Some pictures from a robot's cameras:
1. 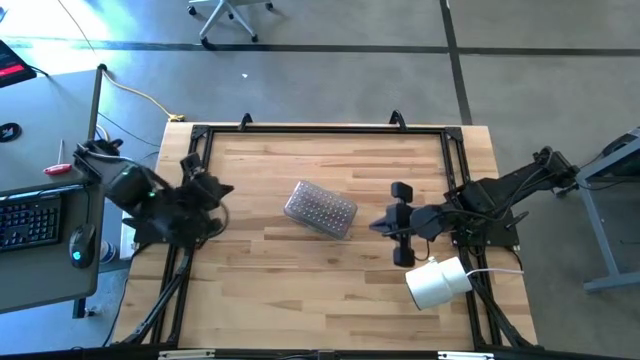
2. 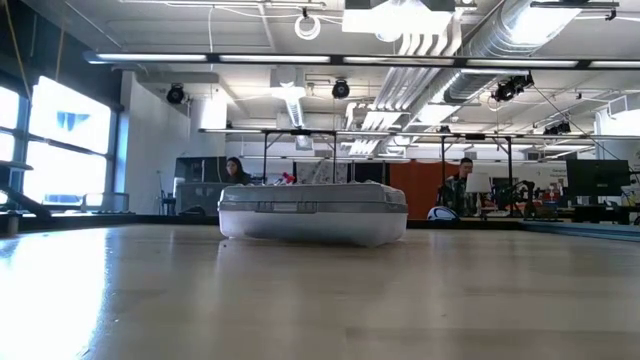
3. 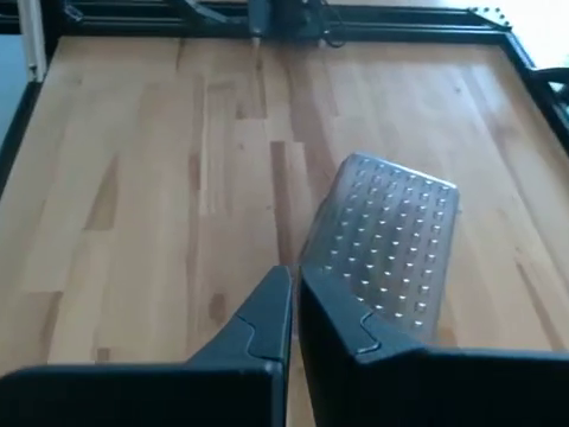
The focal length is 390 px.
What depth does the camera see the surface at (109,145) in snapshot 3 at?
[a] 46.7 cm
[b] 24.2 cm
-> [a]
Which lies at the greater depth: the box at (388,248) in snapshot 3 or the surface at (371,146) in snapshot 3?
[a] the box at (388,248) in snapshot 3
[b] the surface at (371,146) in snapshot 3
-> [b]
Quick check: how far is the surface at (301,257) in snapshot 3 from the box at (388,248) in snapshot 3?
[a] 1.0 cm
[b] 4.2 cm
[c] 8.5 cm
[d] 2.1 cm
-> [c]
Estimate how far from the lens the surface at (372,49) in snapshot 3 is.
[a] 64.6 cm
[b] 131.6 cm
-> [a]
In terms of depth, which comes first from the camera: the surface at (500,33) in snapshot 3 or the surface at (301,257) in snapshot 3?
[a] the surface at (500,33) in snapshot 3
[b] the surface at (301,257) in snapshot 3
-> [b]
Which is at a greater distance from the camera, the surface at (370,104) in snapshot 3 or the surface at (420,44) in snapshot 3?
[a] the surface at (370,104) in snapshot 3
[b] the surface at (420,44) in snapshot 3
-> [b]
